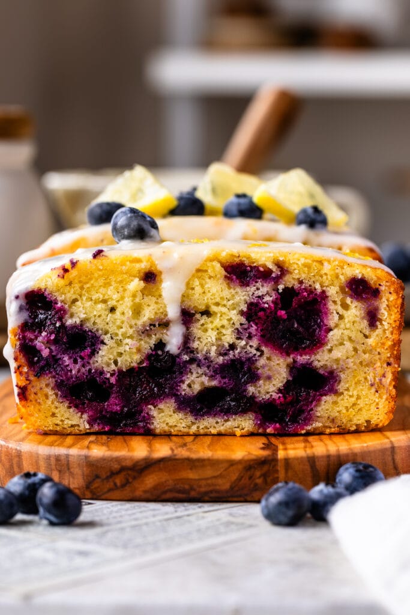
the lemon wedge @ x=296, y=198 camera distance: 45 cm
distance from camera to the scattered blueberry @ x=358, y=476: 36 cm
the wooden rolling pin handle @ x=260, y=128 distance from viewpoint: 55 cm
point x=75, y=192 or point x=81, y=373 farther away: point x=75, y=192
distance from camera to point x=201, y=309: 39 cm
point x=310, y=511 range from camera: 35 cm
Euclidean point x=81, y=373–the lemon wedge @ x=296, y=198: 11 cm
